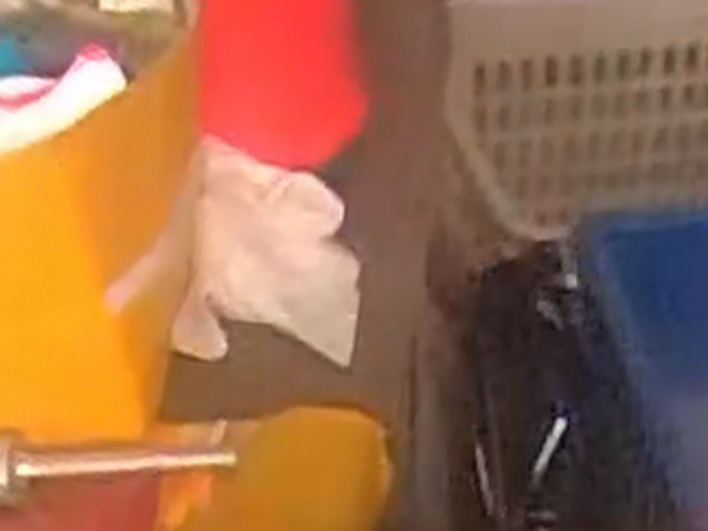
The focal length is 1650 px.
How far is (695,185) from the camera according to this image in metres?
1.440

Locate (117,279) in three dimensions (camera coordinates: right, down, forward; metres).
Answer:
(-0.061, 0.004, 0.427)

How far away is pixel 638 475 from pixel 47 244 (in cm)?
70.5

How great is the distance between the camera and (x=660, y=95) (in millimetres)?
1428

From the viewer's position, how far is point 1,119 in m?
0.433

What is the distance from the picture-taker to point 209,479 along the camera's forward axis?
1.432 feet

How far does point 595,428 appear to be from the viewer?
1042mm

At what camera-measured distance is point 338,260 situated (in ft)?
1.668

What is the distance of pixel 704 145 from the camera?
1.429 meters

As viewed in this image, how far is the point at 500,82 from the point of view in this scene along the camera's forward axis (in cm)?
139.7

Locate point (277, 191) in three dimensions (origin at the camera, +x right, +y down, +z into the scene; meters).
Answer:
(-0.024, -0.023, 0.521)

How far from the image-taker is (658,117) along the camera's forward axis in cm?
143.4

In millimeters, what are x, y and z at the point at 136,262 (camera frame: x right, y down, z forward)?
(-56, -1, 426)
